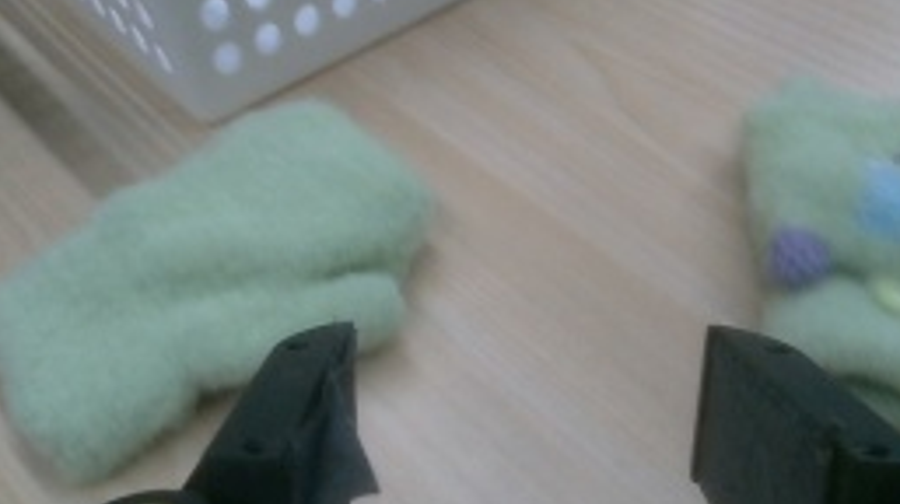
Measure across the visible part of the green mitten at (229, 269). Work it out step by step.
True size ≈ 11.3 cm
Edge pixels: (1, 379), (418, 179)
Apparent size = sqrt((418 - 1)^2 + (379 - 179)^2) = 462 px
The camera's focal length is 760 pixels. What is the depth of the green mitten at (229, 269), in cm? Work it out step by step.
Distance = focal length * true size / apparent size = 760 * 11.3 / 462 = 18.6 cm
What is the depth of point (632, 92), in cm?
25.7
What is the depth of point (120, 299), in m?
0.180
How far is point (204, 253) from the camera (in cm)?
18.6
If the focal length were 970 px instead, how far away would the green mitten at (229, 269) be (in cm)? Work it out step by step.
Distance = focal length * true size / apparent size = 970 * 11.3 / 462 = 23.7 cm
